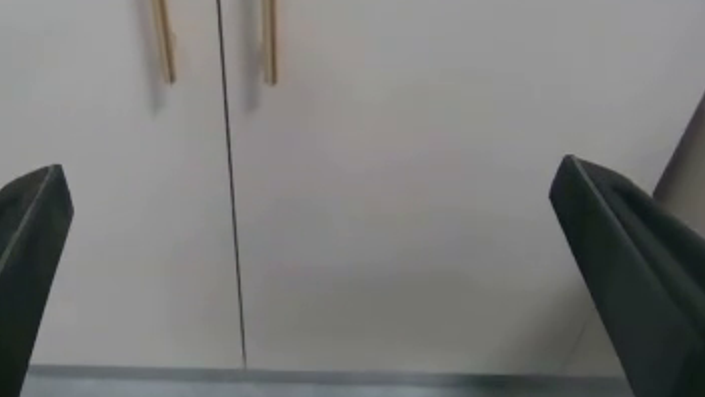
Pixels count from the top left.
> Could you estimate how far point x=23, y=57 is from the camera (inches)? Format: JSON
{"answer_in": 20.6}
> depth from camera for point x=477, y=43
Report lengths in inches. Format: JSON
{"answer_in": 21.8}
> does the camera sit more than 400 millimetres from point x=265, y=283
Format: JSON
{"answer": true}
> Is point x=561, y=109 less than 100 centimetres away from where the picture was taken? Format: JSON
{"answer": true}
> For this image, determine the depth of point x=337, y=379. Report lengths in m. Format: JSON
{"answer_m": 1.011}
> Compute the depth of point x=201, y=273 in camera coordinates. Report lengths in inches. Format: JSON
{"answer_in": 28.9}
